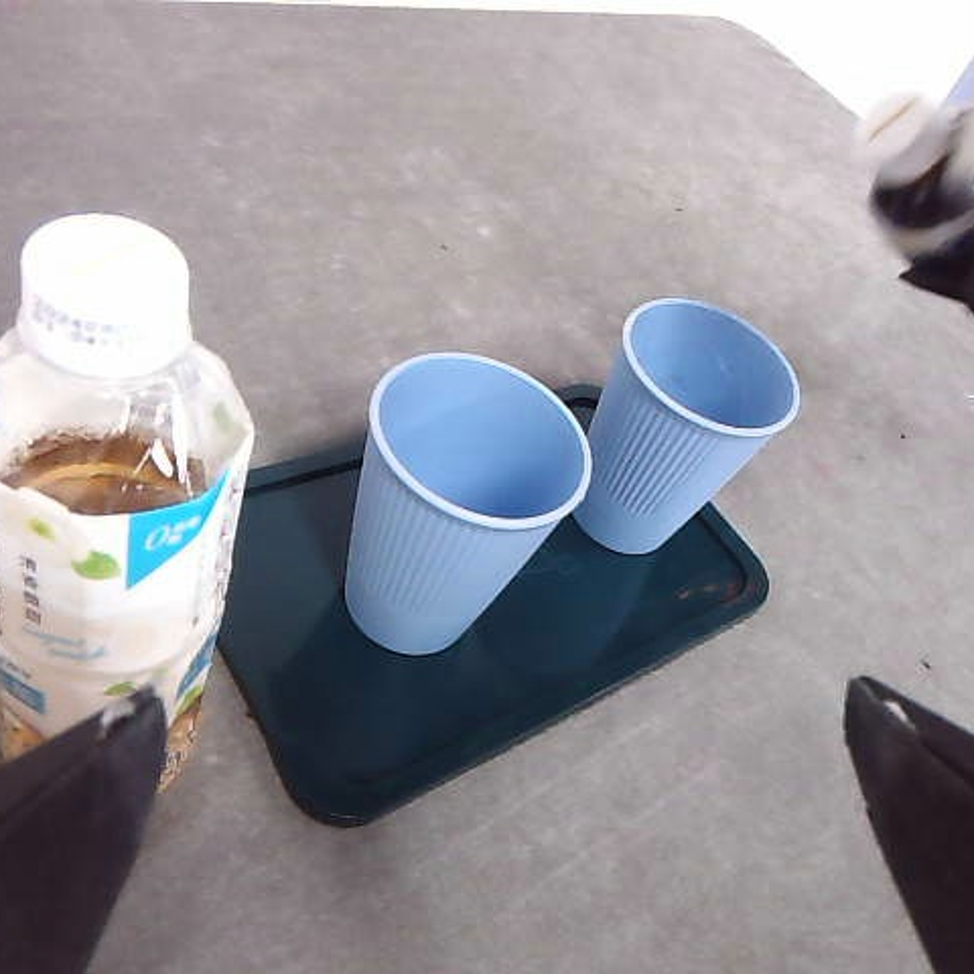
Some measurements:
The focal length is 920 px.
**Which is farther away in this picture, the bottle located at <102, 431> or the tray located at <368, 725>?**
The tray is further.

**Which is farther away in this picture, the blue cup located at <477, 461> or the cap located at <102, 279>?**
The blue cup is further.

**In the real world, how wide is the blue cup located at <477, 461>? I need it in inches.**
About 2.9 inches.

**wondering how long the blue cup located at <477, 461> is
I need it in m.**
Roughly 0.118 metres at its longest.

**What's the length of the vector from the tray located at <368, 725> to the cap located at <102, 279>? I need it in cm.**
roughly 23.2 centimetres

